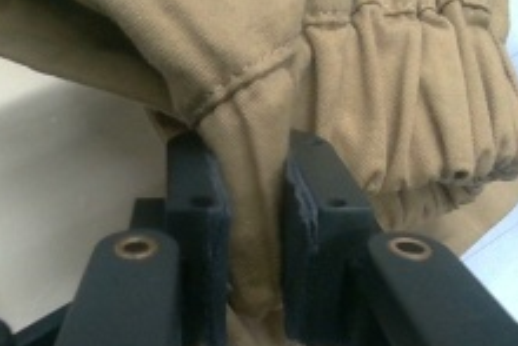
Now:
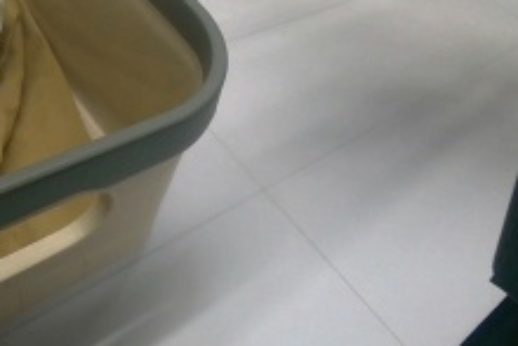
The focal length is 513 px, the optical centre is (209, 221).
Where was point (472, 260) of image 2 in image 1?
out of view
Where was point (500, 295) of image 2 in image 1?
out of view
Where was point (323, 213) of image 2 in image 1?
hidden
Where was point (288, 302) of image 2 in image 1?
out of view
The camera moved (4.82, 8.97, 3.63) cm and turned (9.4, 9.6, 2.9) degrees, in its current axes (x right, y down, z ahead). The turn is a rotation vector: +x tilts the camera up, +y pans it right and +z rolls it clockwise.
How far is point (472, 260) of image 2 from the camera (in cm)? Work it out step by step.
Same point in image 1: out of view, so can't triangulate
Estimated depth ~ 25.0 cm
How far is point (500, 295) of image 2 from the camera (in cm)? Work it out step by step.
Same point in image 1: out of view, so can't triangulate
Estimated depth ~ 24.2 cm
